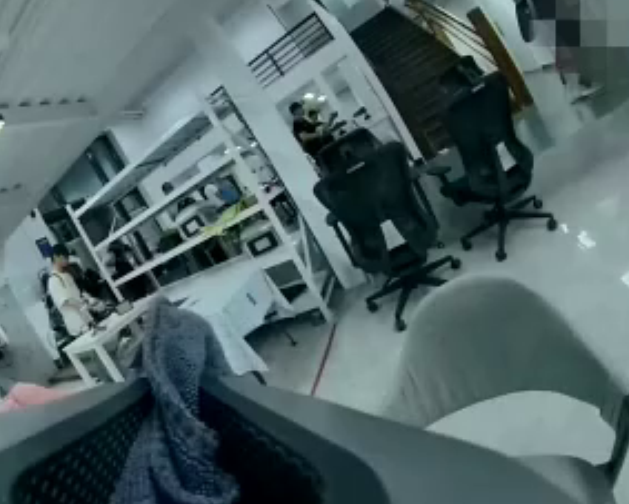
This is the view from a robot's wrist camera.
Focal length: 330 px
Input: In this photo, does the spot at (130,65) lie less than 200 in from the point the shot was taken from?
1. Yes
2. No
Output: 1
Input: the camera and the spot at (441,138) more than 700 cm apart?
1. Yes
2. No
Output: 2
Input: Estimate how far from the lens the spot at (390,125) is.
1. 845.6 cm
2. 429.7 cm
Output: 2
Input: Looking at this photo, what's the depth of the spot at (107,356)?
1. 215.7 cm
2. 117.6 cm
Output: 1
